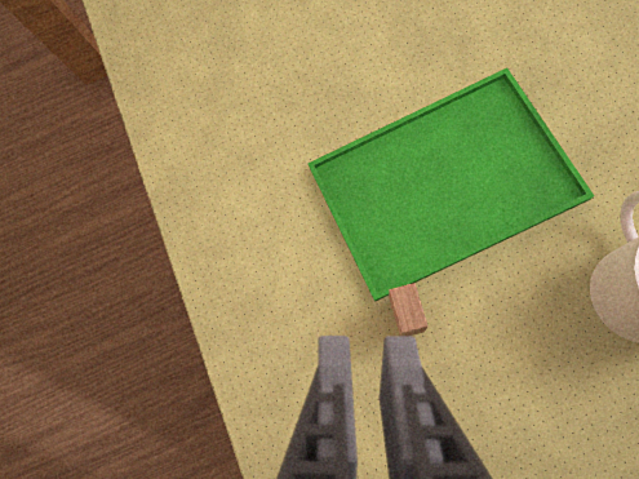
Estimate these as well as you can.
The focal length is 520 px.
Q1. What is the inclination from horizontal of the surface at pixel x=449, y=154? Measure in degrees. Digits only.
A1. 0

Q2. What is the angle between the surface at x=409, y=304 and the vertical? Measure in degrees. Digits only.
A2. 90

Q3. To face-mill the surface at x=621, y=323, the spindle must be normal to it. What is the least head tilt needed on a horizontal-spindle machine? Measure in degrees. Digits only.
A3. 0

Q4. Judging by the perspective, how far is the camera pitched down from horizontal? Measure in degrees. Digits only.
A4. 73

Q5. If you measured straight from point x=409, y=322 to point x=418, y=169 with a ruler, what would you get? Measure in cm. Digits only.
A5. 17.3

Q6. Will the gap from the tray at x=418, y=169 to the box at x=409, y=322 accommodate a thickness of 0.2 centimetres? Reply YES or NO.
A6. YES

